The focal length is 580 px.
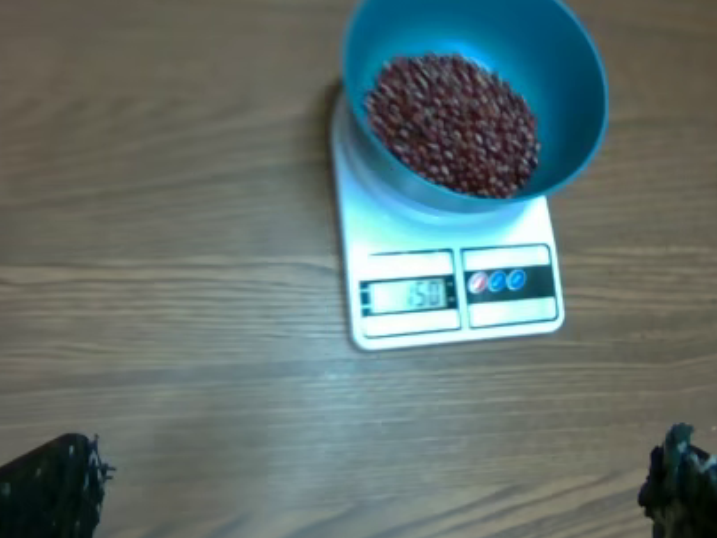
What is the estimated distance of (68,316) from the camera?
366 millimetres

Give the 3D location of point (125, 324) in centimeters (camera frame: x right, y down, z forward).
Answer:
(-14.7, 3.5, 37.0)

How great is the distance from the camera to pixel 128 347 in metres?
0.367

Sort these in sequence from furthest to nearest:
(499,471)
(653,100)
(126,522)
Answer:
(653,100)
(499,471)
(126,522)

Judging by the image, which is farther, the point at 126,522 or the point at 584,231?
the point at 584,231

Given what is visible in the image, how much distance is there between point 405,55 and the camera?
1.322ft

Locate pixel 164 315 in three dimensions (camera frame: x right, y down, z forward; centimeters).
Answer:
(-12.4, 3.0, 37.6)

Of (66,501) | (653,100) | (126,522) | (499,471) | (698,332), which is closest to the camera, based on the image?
(66,501)

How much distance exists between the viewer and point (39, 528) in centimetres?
8.3

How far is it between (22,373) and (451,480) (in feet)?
0.900

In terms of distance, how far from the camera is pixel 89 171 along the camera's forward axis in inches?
15.51

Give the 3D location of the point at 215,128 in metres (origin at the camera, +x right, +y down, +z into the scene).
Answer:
(-0.102, -0.100, 0.417)

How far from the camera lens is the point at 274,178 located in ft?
1.356

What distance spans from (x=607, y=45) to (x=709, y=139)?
0.121 metres

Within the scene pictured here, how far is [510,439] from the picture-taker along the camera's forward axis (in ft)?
1.277

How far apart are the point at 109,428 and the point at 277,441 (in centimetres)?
10.1

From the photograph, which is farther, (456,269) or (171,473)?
(456,269)

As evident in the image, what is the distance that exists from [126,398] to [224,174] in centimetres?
16.1

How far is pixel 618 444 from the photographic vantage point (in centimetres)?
40.1

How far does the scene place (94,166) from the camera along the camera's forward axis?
39.5cm

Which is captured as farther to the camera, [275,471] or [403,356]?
[403,356]

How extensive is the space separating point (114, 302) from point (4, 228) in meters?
0.085

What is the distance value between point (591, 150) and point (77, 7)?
14.78 inches
